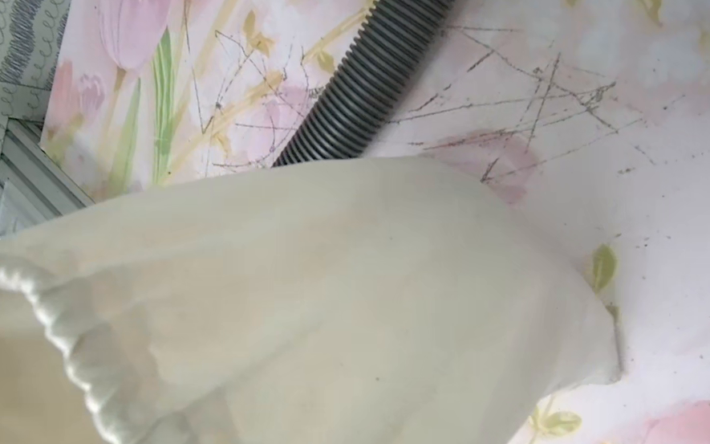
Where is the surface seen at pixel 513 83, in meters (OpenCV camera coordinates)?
(0.098, -0.077, 0.361)

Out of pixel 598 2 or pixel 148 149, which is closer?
pixel 598 2

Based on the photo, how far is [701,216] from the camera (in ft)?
1.022

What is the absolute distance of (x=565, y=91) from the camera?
34.6cm

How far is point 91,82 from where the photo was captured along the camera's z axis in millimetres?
565

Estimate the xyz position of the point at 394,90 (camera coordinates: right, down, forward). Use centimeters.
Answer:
(2.4, -7.6, 36.6)

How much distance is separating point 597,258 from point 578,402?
0.280 ft

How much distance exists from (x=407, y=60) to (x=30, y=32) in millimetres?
485

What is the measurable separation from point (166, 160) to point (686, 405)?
0.447 metres

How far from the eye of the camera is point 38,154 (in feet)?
2.006

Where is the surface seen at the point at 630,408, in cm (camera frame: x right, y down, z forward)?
(16.6, 10.7, 32.5)

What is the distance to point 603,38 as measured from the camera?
33.7 centimetres

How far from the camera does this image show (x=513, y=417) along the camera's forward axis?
0.145 metres

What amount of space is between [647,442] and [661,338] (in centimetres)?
6.0

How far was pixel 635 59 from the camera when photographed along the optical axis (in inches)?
12.95

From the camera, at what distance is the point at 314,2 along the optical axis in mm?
432

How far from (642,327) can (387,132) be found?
0.662ft

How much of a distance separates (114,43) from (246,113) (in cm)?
18.4

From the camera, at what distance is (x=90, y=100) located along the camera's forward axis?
0.565 m
